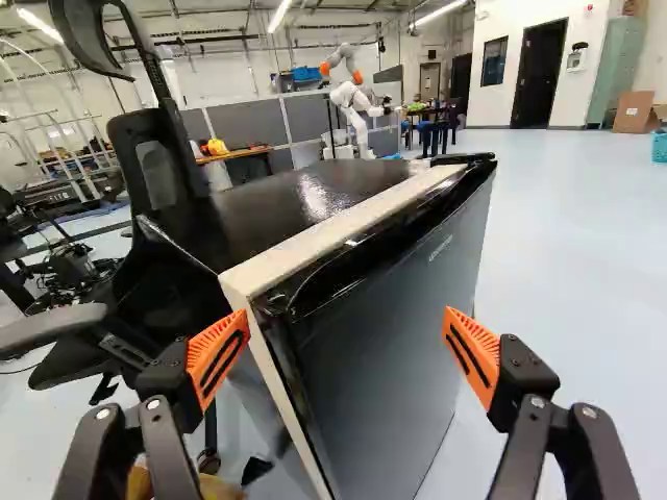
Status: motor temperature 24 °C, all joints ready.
Operator: What is the distance between the camera and the dark door at (392,322)? A rough figure will do.
Robot: About 0.3 meters
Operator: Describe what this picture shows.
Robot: A gripper with orange fingertips faces a small dark fridge-like box with a pale edge, in a large workshop with a black office chair, a robot arm and a pale floor.
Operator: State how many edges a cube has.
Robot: A cube has 12 edges.
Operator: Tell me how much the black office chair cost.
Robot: I can't tell the chair's price from a photo.
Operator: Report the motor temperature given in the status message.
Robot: 24 °C
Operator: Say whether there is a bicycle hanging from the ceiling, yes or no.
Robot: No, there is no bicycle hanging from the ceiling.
